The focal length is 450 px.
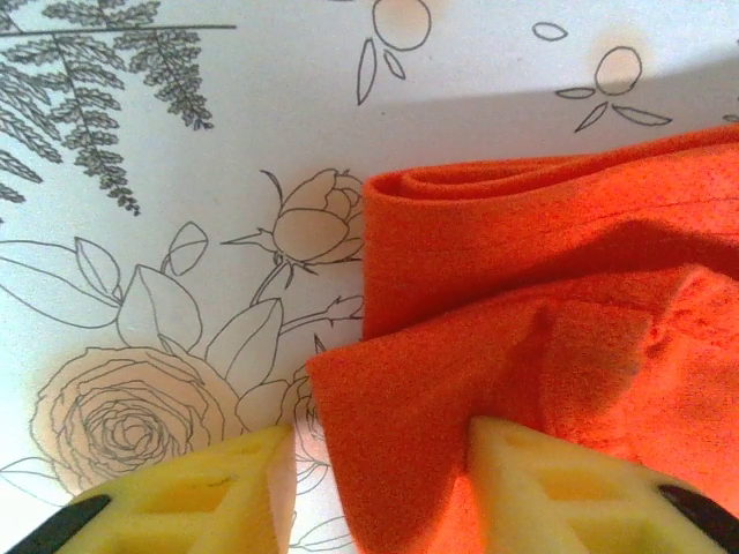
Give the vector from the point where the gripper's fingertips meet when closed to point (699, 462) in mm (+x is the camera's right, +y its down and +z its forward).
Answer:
(70, 6, 4)

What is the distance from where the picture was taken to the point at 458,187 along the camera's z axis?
0.078m

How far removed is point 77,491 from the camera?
92mm

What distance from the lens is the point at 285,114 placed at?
76mm

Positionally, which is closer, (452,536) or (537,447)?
(537,447)

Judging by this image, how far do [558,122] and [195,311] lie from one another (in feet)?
0.244

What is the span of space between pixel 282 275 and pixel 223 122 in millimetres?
28

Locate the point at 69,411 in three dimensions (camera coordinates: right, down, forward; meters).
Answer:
(-0.059, 0.026, 0.087)

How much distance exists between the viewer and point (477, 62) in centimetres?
7.6

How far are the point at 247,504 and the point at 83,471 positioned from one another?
0.051 meters

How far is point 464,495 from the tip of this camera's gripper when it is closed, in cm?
2.1

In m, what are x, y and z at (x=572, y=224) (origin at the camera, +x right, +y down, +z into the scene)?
(0.035, -0.009, 0.080)

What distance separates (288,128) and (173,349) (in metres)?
0.046

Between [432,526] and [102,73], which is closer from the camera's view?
[102,73]

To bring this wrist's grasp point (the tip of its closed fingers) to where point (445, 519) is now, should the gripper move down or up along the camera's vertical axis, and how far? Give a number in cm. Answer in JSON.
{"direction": "down", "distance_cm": 1.7}

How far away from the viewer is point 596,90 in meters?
0.079

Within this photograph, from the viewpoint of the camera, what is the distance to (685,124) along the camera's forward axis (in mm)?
82

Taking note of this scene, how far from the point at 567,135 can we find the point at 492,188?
1.8cm

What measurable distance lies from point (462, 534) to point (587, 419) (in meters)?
0.038

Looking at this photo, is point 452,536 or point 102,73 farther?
point 452,536

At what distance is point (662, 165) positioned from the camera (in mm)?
77

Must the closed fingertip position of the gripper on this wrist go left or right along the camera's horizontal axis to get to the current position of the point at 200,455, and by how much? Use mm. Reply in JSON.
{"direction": "left", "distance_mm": 31}

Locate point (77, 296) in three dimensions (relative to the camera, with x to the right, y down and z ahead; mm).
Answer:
(-54, 3, 81)

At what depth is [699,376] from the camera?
92 millimetres

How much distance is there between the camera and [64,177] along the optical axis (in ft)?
0.246
